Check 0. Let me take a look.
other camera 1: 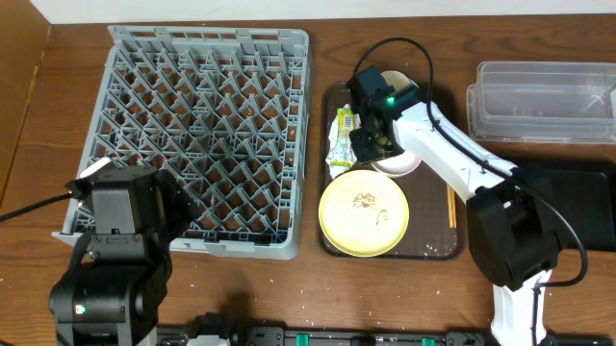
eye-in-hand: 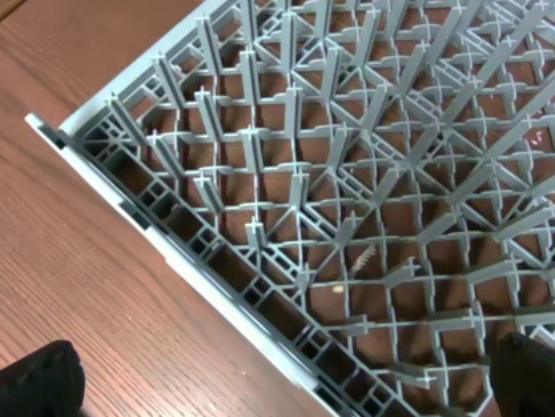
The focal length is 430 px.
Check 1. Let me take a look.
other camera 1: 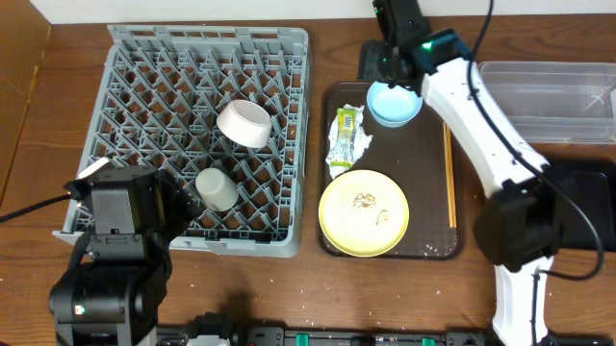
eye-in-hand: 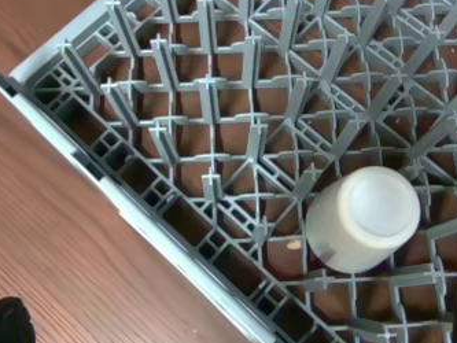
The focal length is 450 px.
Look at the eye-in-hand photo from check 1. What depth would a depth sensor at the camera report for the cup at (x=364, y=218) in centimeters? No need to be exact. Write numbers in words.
twenty-nine centimetres
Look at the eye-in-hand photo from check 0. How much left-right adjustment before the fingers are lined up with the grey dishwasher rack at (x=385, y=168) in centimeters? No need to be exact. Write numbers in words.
right by ten centimetres
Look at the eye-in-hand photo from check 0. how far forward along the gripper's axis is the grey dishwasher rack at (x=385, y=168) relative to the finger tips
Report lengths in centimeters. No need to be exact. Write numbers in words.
thirty-three centimetres
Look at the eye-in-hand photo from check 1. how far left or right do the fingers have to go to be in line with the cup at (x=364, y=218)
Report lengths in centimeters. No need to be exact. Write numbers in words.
right by eight centimetres
